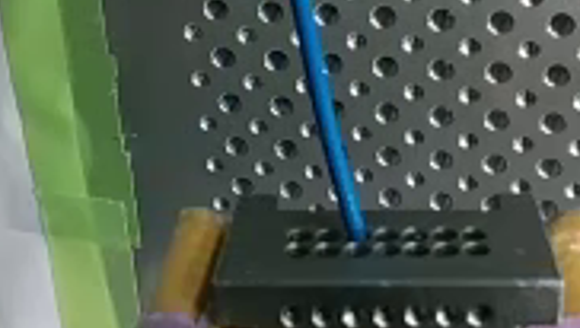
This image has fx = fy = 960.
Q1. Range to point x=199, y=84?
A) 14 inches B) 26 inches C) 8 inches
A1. A) 14 inches

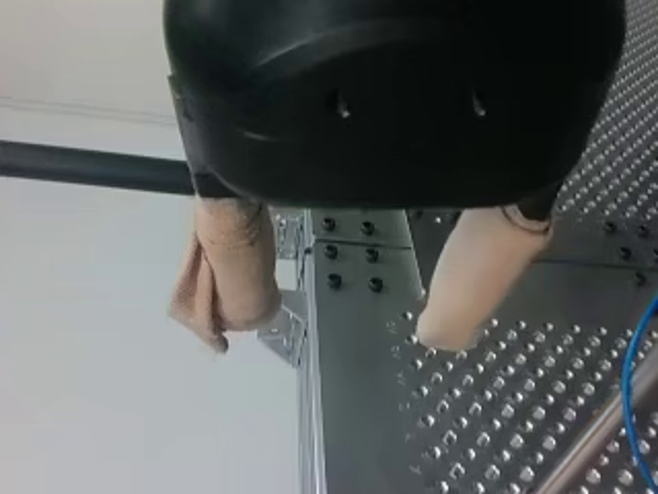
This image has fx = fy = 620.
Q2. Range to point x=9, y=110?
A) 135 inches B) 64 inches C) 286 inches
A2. B) 64 inches

